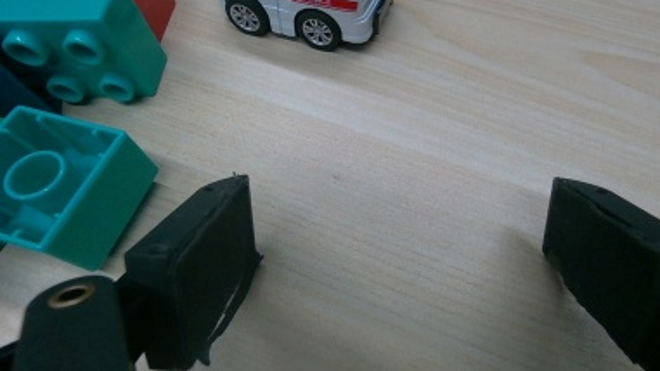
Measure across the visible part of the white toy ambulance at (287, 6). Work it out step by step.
Actual size ≈ 6.0 cm
Endpoints: (224, 6), (388, 6)
Apparent size = 388 − 224 = 164 px
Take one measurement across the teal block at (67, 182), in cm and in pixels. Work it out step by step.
Actual size ≈ 3.2 cm
Endpoints: (45, 252), (87, 122)
Apparent size = √((87 − 45)² + (252 − 122)²) = 137 px
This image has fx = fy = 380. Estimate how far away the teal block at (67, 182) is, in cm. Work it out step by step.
Depth = focal length × actual size ÷ apparent size = 380 × 3.2 ÷ 137 = 8.9 cm
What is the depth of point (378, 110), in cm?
12.7
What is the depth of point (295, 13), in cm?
13.1
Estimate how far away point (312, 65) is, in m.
0.137
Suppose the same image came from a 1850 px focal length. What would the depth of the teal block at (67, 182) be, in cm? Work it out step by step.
Depth = focal length × actual size ÷ apparent size = 1850 × 3.2 ÷ 137 = 43.2 cm
